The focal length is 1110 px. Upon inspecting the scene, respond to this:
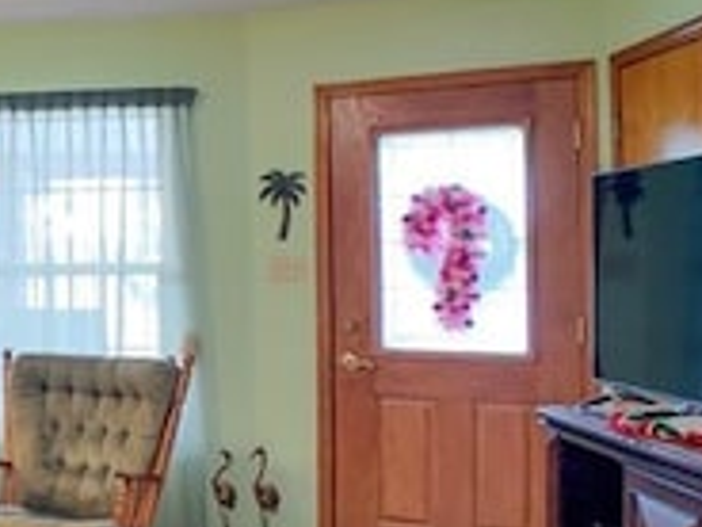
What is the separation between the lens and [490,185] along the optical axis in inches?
183

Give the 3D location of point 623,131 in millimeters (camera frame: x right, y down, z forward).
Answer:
(901, -476, 4388)

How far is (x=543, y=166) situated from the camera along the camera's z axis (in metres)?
4.58

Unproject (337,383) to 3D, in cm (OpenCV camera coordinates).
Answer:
(-8, 48, 474)

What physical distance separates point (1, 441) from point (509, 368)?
6.60ft

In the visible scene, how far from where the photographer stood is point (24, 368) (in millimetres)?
4094

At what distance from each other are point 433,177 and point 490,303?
1.74 feet

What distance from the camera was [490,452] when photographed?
4622 millimetres

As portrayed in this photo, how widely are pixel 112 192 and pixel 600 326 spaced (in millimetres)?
2002

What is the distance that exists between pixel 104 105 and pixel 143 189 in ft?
1.29

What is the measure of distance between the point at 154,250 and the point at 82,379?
2.62ft

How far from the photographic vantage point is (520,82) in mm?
4582

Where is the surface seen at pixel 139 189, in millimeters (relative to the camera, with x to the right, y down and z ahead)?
(-886, -312, 4657)

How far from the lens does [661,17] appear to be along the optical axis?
407 cm

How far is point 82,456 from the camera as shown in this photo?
4030mm

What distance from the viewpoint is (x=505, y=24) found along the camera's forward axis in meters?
4.59

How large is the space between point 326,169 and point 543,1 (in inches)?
40.1

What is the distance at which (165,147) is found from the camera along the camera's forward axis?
4.67 metres
